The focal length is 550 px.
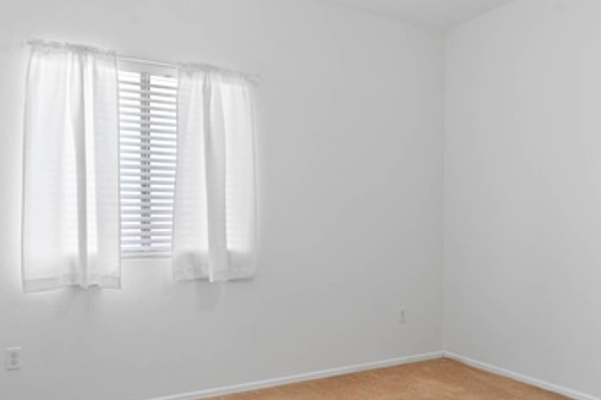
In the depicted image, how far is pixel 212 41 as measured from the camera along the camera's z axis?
153 inches

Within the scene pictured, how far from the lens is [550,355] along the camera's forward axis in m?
3.76

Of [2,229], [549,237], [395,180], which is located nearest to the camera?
[2,229]

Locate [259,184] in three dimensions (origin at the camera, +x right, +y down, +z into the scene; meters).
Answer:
(-0.29, -0.11, 4.02)

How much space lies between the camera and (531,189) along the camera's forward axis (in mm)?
4017

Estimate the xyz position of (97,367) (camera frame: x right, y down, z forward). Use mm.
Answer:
(-1253, 1047, 3415)

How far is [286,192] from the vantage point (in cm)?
412

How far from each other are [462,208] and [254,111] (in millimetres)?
1961

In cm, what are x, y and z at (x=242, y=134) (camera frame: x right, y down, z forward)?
(-40, -45, 389)

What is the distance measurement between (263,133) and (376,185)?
42.0 inches

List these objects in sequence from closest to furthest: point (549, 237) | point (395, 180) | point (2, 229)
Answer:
point (2, 229), point (549, 237), point (395, 180)

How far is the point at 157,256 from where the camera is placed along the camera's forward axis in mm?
3641

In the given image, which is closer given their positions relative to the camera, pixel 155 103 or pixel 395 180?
pixel 155 103

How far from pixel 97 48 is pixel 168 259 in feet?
4.54

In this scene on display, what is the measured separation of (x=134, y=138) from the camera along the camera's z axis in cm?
363

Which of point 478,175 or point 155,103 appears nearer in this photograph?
point 155,103

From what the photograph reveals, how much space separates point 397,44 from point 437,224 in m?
1.58

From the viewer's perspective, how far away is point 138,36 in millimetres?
3650

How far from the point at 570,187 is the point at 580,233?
0.33 meters

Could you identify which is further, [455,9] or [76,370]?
[455,9]

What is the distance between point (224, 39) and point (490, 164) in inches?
89.4

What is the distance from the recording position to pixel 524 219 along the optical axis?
4.06 metres

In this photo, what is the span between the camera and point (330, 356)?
423cm
